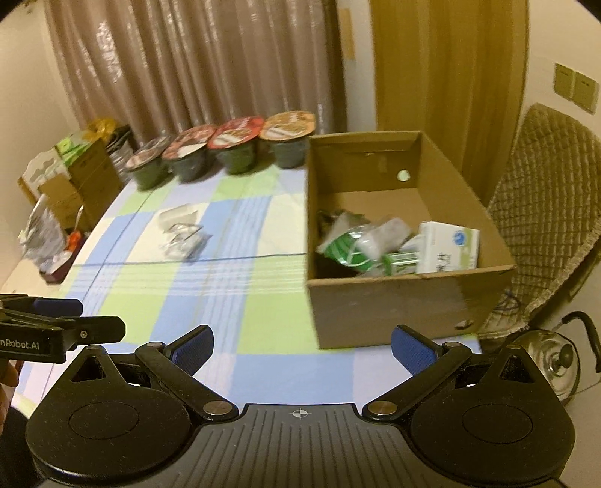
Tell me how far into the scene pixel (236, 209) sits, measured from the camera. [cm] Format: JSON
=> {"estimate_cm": 55.6}
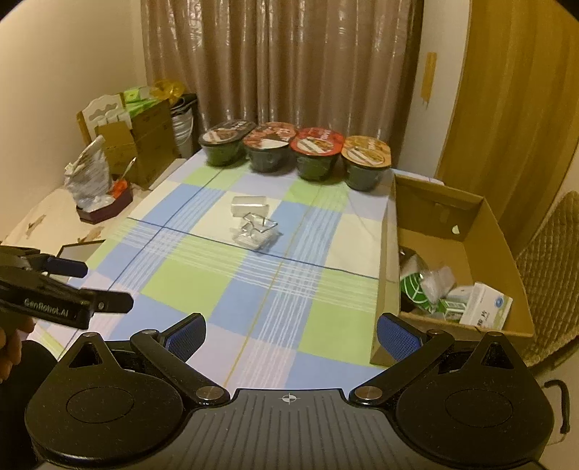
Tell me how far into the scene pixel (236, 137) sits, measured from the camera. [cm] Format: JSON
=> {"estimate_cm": 69.6}
